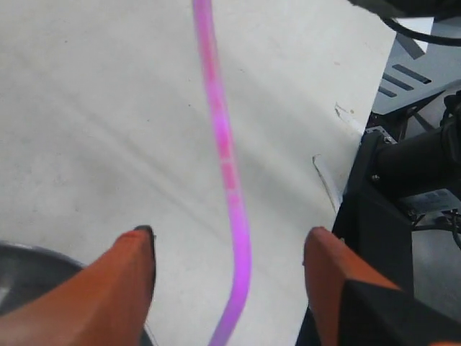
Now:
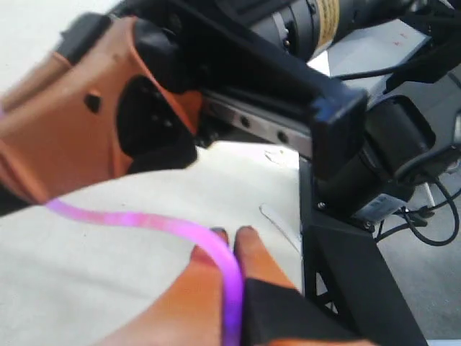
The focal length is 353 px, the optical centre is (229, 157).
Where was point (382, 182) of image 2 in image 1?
[453, 178]
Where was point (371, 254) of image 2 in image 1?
[402, 240]
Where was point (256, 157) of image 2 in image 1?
[326, 107]
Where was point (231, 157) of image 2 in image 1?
[302, 97]
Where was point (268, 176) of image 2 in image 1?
[330, 130]
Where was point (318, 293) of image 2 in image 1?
hidden
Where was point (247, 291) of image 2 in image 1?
on the gripper
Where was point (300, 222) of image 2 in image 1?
[346, 185]
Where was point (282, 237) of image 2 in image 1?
[324, 193]
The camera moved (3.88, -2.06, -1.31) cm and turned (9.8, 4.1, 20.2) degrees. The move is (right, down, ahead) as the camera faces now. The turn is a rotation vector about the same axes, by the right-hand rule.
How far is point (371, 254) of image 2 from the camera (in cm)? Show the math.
In image 1: (402, 240)
Lens distortion: small
Corrected for the turn = (402, 240) rotated by (-9.8, -4.1, -20.2) degrees = (407, 239)
Disparity in x = 407 - 371 = 36 px
Pixels from centre = 407 - 229 = 178 px
Depth = (focal length * move right - pixels from centre * move ahead) / disparity = (353 * 3.88 - 178 * (-1.31)) / 36 = (1369.64 - (-233.18)) / 36 = 1602.82 / 36 = 44.5 cm
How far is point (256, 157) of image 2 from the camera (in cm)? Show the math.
In image 1: (326, 107)
Lens distortion: small
Corrected for the turn = (326, 107) rotated by (-9.8, -4.1, -20.2) degrees = (286, 142)
Disparity in x = 286 - 256 = 30 px
Pixels from centre = 286 - 229 = 57 px
Depth = (focal length * move right - pixels from centre * move ahead) / disparity = (353 * 3.88 - 57 * (-1.31)) / 30 = (1369.64 - (-74.67)) / 30 = 1444.31 / 30 = 48.1 cm
